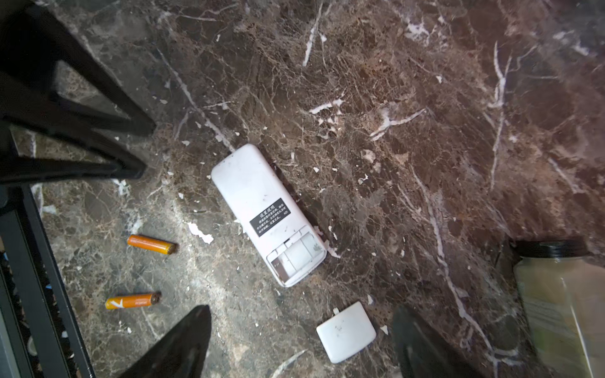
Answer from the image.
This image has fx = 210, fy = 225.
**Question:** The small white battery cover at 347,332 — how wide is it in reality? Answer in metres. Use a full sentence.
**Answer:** Side to side, the width of the small white battery cover at 347,332 is about 0.049 metres.

